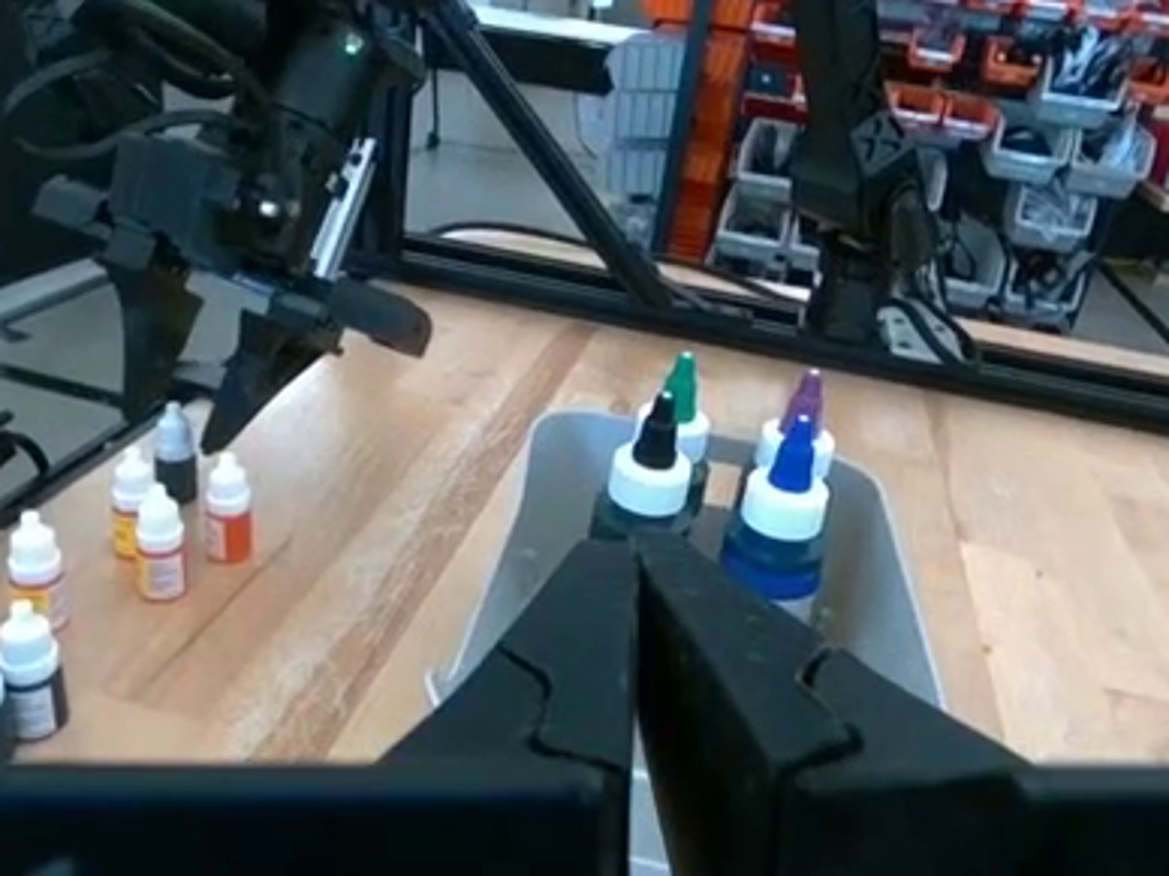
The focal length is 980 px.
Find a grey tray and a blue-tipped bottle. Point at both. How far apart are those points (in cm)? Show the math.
Grey tray: pixel (869, 621), depth ≈ 34.0 cm
Blue-tipped bottle: pixel (775, 540), depth ≈ 32.9 cm
Gap in the image plane ≈ 4.7 cm
Depth gap = 34.0 - 32.9 = 1.1 cm
Distance = √(gap in the image plane² + depth gap²) = √(4.7² + 1.1²) = 4.8 cm
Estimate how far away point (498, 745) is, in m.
0.060
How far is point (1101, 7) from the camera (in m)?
1.927
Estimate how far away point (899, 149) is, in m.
0.636
